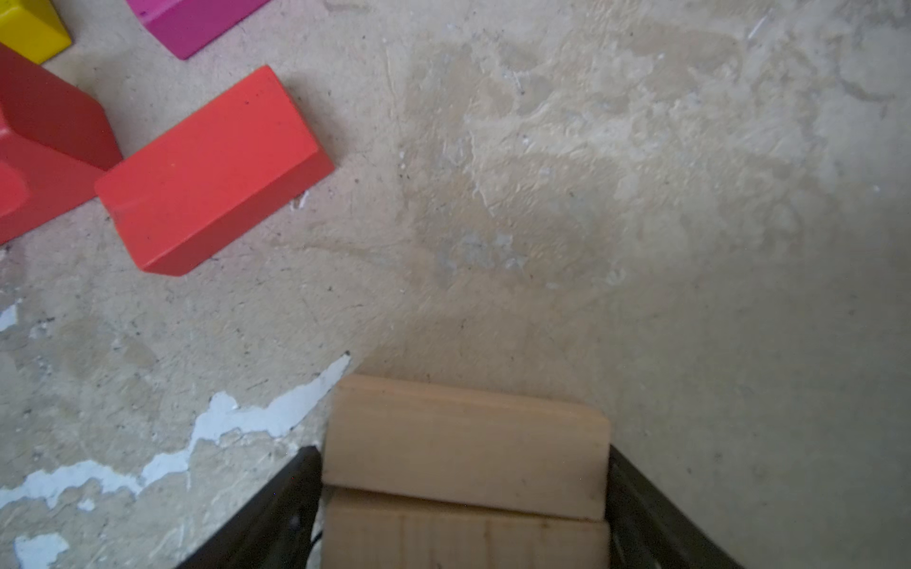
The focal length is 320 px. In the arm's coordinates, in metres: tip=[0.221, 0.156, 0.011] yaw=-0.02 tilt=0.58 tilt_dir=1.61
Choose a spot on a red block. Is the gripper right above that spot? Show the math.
Red block: at (207, 172)
Where the gripper would land: (451, 459)
Error right in the image ≈ -0.071 m
Error up in the image ≈ 0.080 m
Image right, in the arm's axes = (cos(yaw), sin(yaw)) = (cos(-0.02), sin(-0.02)) = (1.000, -0.020)
Image up, in the arm's axes = (-sin(yaw), cos(yaw)) = (0.020, 1.000)
Move = error right × image right + error up × image up = -0.071 × (1.000, -0.020) + 0.080 × (0.020, 1.000) = (-0.069, 0.081) m
Target = tip + move = (0.221, 0.156) + (-0.069, 0.081) = (0.152, 0.237) m
Distance to move = √((-0.069)² + 0.081²) = 0.106 m
Lined up (within 0.02 m)? 0.106 ≥ 0.02, so no
